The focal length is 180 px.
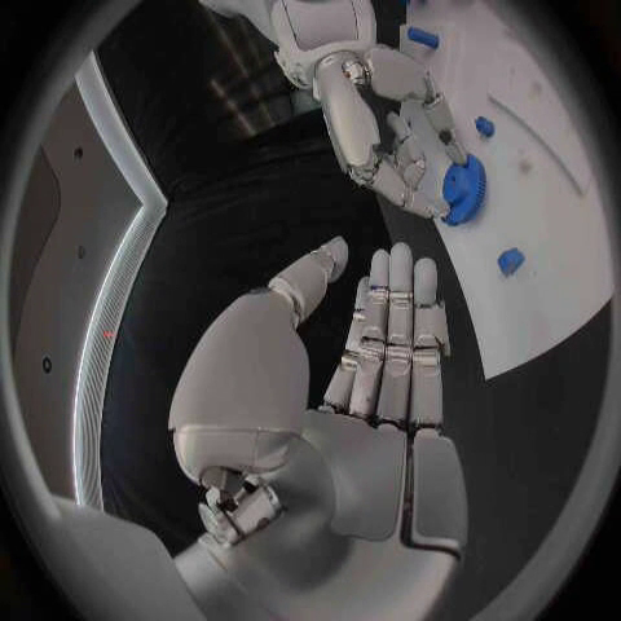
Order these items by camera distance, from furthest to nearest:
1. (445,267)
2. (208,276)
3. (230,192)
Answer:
1. (230,192)
2. (208,276)
3. (445,267)

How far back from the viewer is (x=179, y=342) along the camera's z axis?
677mm

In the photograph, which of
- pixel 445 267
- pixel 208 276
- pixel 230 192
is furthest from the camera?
pixel 230 192

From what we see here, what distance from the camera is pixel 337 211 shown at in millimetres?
901

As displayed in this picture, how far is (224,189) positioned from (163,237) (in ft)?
1.849

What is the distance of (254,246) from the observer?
856 mm

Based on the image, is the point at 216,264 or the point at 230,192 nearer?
the point at 216,264

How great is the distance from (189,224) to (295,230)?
0.830 m

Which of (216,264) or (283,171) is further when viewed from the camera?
(283,171)

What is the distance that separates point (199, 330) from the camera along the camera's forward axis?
69.4 cm

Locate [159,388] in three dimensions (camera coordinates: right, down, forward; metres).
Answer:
(-0.690, 0.278, 0.587)

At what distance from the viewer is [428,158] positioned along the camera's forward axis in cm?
20.0

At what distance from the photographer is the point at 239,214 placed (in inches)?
38.83

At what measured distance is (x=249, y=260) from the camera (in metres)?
0.822

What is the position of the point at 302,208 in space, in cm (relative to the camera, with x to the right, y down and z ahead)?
(-6.2, -46.5, 93.5)

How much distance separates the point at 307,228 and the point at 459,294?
784 mm

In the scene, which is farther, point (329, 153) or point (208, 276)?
point (329, 153)

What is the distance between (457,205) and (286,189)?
1.084 meters

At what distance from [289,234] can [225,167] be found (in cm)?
93.2

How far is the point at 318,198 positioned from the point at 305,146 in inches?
21.08

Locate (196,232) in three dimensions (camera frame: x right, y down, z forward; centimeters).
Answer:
(-77.7, -42.3, 97.9)

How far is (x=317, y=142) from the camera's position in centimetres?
114.4

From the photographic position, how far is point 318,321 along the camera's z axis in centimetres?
64.1
